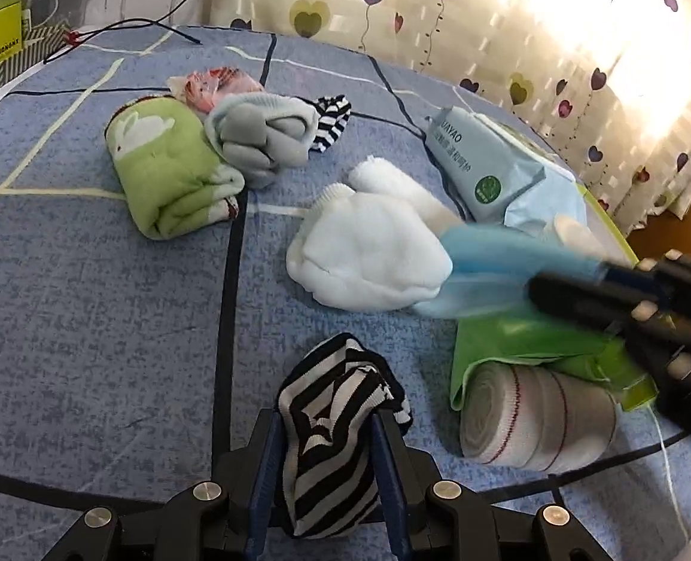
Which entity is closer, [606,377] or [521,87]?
[606,377]

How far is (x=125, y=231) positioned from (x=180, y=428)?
106 millimetres

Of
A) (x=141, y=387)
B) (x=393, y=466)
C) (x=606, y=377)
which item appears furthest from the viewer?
(x=606, y=377)

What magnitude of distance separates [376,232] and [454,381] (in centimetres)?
7.4

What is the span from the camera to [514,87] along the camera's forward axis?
68.3cm

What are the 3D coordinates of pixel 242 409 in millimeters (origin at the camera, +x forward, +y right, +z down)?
(127, -38, 48)

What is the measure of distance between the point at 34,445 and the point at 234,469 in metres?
0.086

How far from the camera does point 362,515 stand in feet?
0.338

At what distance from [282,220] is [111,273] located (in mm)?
95

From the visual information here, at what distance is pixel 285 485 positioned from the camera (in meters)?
0.098

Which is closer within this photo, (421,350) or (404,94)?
(421,350)

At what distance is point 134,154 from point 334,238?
12.5 centimetres

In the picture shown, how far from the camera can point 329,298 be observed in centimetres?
15.2

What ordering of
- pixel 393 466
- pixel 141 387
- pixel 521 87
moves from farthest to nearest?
1. pixel 521 87
2. pixel 141 387
3. pixel 393 466

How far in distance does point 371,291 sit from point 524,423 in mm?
80

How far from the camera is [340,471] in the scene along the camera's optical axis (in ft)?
0.333

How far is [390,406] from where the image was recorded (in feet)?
0.390

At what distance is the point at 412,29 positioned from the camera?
590 millimetres

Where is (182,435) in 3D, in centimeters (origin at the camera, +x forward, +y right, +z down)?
(11.3, -5.8, 5.4)

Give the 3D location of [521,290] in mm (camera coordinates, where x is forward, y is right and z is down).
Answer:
(135, 70, 2)

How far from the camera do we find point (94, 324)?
127 millimetres

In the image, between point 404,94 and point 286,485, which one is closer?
point 286,485

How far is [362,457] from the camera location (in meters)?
0.106
